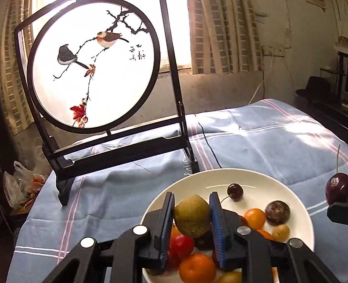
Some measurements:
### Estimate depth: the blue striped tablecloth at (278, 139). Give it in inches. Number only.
16.4

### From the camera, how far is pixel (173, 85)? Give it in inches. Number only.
13.9

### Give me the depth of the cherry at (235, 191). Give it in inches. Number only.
10.7

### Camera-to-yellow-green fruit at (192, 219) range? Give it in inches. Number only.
4.1

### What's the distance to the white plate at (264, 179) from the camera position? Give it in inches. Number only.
10.7

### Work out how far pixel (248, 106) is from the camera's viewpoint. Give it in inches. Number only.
25.0

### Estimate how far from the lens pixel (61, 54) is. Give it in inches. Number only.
10.6

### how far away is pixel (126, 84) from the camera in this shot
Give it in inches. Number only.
13.5

